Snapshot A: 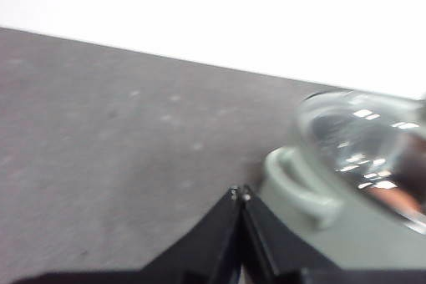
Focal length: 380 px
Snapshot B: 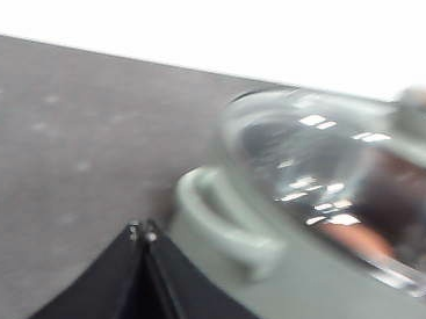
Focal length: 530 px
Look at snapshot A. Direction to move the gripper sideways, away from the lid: left.
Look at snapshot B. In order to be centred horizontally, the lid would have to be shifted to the left.
